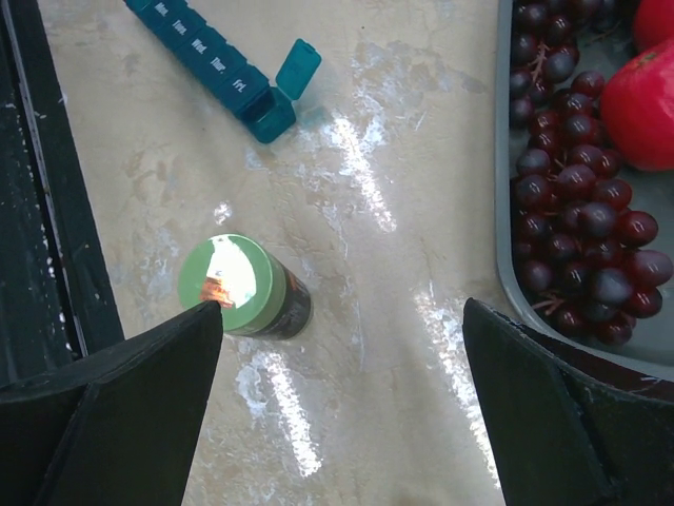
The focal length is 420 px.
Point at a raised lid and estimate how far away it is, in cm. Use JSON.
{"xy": [297, 64], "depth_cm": 31.4}
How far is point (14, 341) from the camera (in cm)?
31.5
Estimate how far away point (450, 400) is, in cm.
27.7
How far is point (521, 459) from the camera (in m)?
0.10
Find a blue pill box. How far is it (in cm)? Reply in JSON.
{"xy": [205, 49], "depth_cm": 34.1}
